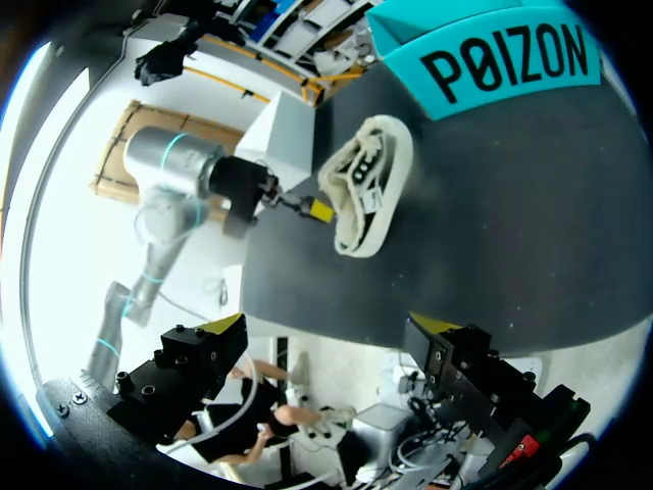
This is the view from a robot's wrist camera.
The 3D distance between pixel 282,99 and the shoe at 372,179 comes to 46 centimeters.
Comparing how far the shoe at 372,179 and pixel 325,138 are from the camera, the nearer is the shoe at 372,179.
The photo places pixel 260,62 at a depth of 160 centimeters.
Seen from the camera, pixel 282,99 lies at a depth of 54 centimeters.
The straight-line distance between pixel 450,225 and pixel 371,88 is 41 centimeters.
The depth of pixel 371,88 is 44 centimeters.
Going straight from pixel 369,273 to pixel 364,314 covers 7 centimeters.
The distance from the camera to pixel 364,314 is 34 centimeters.
